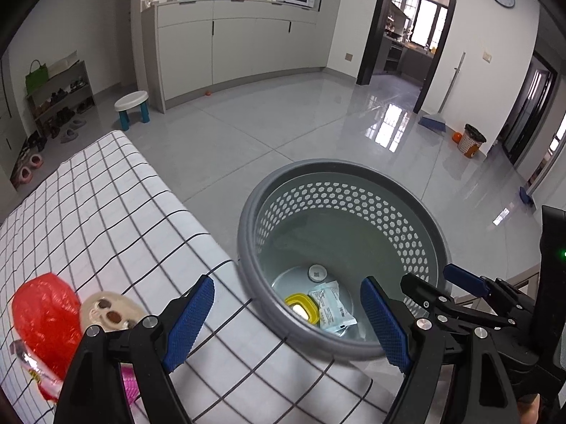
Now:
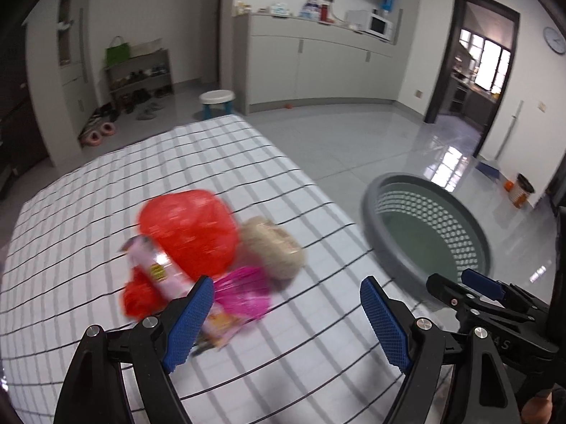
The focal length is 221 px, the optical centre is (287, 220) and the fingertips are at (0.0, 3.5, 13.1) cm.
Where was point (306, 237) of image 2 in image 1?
[163, 299]
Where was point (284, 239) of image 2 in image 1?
[116, 326]
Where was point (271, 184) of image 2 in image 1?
[132, 223]
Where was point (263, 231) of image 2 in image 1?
[94, 321]
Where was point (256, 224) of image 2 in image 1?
[90, 309]
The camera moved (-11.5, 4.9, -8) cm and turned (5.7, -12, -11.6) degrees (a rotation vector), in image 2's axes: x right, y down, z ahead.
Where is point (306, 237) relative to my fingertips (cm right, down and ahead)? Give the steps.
In image 1: (163, 299)
Lens distortion: too large to triangulate
Estimated depth: about 27.5 cm
Right of the camera = (x - centre x) * depth / focal length = (306 - 287) * 27.5 / 221 = 2.4 cm
Down from the camera = (y - centre y) * depth / focal length = (237 - 220) * 27.5 / 221 = 2.1 cm
From the fingertips = (right, down, depth) - fingertips = (2.4, 2.1, 27.5) - (0.0, 3.5, 13.1) = (2.4, -1.4, 14.4) cm
Would closing now pinch that exact spot? no
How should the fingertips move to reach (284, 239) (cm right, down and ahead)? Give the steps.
In image 1: (116, 326)
Lens distortion: too large to triangulate
Estimated depth: about 21.2 cm
Right of the camera = (x - centre x) * depth / focal length = (284 - 287) * 21.2 / 221 = -0.3 cm
Down from the camera = (y - centre y) * depth / focal length = (239 - 220) * 21.2 / 221 = 1.8 cm
From the fingertips = (right, down, depth) - fingertips = (-0.3, 1.8, 21.2) - (0.0, 3.5, 13.1) = (-0.3, -1.7, 8.1) cm
Would closing now pinch that exact spot? no
